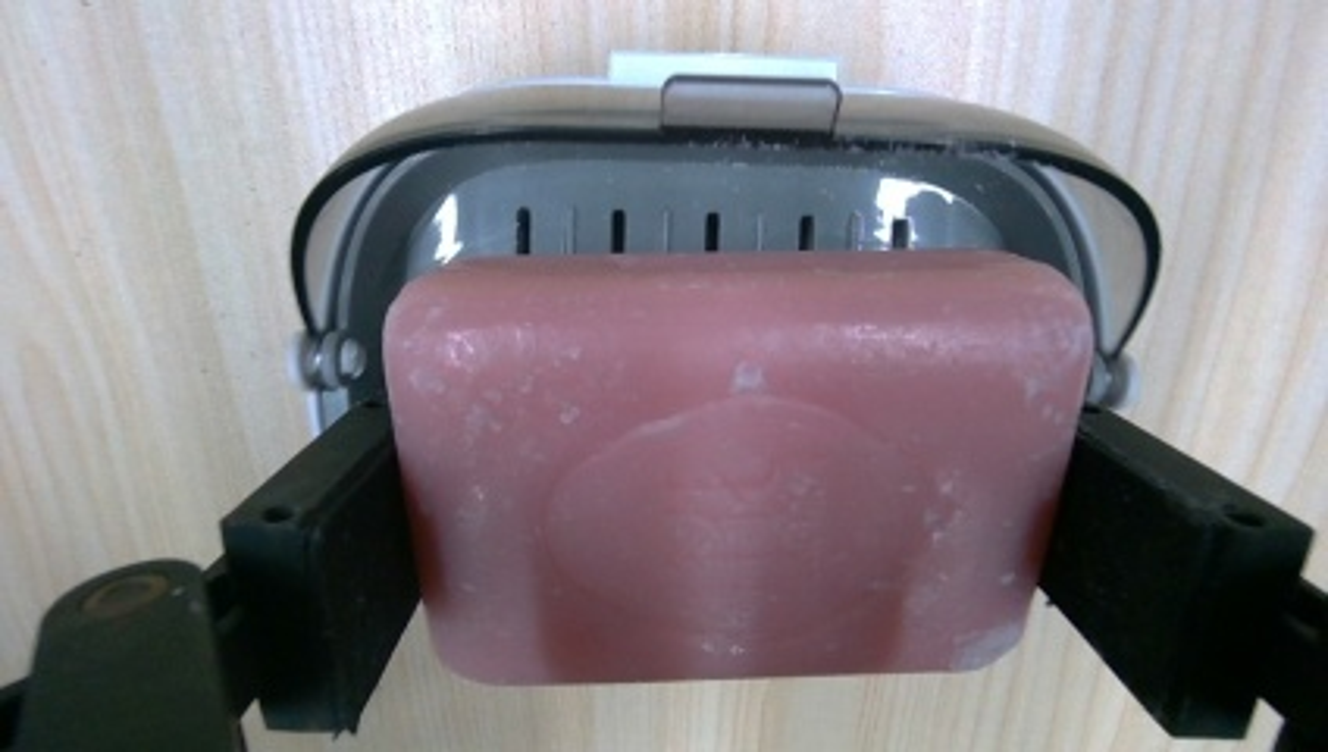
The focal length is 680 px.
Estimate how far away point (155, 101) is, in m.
0.139
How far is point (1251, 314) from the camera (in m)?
0.156
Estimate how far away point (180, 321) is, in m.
0.155
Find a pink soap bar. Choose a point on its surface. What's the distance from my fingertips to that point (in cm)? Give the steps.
Where the fingertips would meet: at (716, 415), depth ≈ 11.2 cm
Pink soap bar: at (734, 443), depth ≈ 6.6 cm
Ahead = object depth - fingertip depth = 6.6 - 11.2 = -4.6 cm
Right of the fingertips ≈ -0.2 cm
Down from the fingertips ≈ 0.0 cm
Total distance = √(ahead² + right² + down²) = √((-4.6)² + (-0.2)² + 0.0²) = 4.6 cm
